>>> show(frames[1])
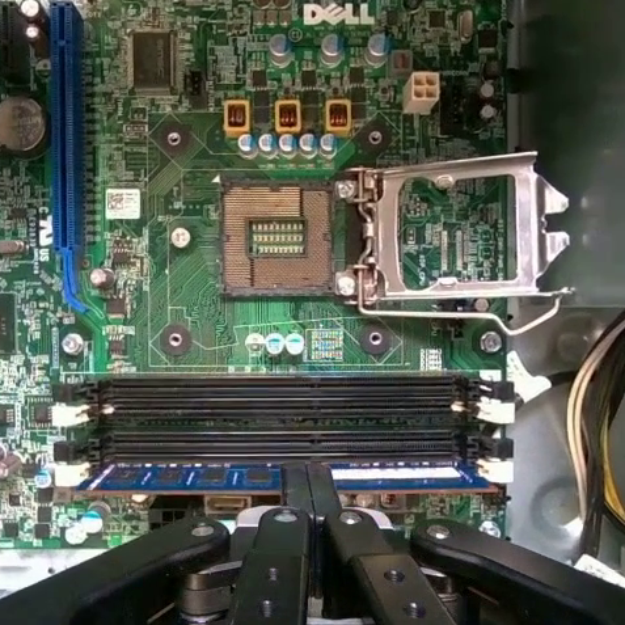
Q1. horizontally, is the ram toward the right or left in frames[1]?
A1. Left.

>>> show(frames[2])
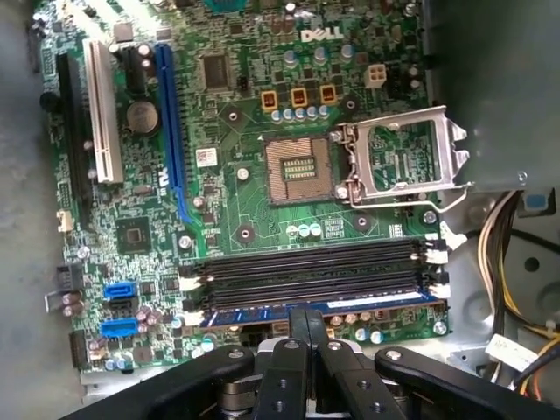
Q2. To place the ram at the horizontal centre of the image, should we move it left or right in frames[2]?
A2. Left.

